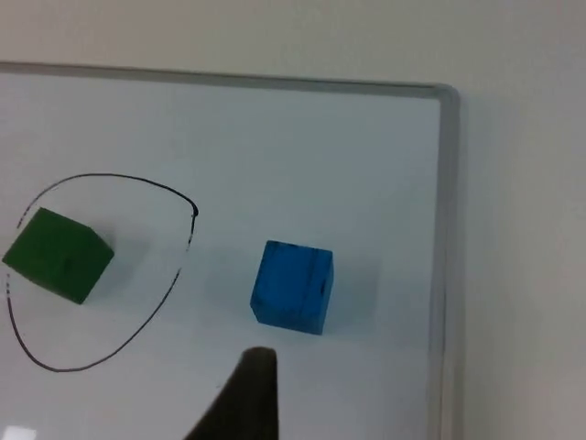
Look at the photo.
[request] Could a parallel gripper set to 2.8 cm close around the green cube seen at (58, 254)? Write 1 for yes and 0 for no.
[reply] 0
